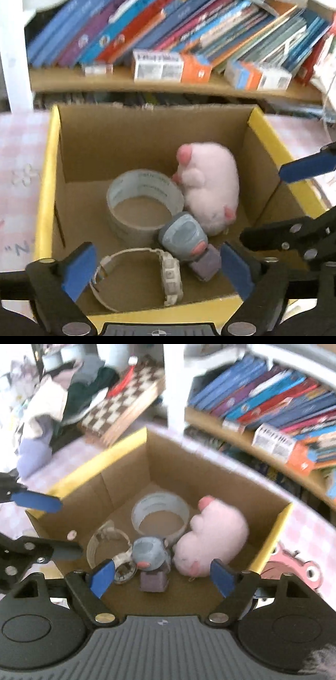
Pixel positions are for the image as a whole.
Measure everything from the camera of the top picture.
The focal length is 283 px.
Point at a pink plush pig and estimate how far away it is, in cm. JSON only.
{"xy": [210, 184], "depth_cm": 30.5}
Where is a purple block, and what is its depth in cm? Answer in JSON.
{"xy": [207, 264], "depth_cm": 27.2}
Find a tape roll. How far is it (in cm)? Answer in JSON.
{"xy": [144, 209], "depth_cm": 33.9}
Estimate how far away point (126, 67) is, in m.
0.511
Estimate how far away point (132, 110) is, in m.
0.298
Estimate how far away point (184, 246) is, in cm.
25.6
